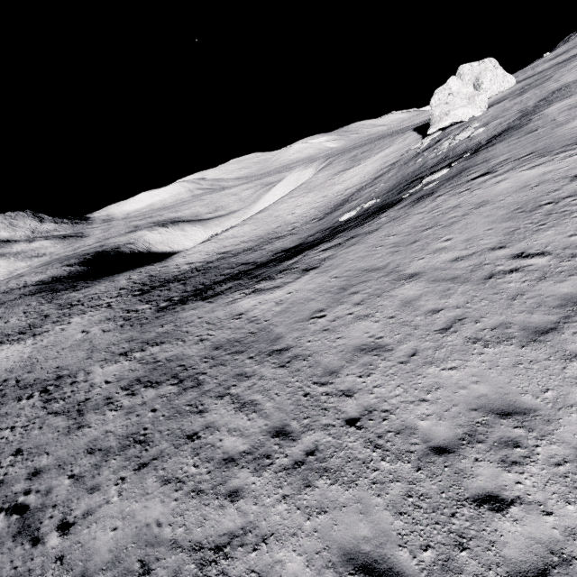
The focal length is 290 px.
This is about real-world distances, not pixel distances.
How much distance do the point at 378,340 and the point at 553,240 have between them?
697 centimetres

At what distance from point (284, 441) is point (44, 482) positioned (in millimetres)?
10193

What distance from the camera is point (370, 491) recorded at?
624 centimetres

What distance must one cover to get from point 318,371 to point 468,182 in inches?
614

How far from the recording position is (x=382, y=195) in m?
30.4

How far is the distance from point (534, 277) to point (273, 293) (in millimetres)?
13102

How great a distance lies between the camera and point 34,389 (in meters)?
20.3

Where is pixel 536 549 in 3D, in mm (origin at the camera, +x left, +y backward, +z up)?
(-3901, -4531, -4099)

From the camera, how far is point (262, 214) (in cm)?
6025

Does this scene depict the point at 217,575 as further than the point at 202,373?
No

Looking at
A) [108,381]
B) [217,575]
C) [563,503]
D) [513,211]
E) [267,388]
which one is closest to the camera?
[563,503]

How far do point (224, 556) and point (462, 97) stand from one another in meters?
51.7

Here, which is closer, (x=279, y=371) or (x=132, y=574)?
(x=132, y=574)

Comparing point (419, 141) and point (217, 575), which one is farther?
point (419, 141)

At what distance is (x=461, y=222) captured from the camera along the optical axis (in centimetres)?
1400

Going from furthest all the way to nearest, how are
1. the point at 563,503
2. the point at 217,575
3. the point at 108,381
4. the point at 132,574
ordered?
1. the point at 108,381
2. the point at 132,574
3. the point at 217,575
4. the point at 563,503

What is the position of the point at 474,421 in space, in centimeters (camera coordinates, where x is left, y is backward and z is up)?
(-418, -648, -299)

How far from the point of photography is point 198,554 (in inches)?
262

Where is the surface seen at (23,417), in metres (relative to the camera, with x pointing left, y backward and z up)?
(15.42, -16.81, -7.54)

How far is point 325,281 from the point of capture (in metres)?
16.4

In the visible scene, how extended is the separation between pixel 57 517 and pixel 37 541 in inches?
25.7

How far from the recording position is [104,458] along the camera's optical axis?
11055 mm

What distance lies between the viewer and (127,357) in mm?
19594
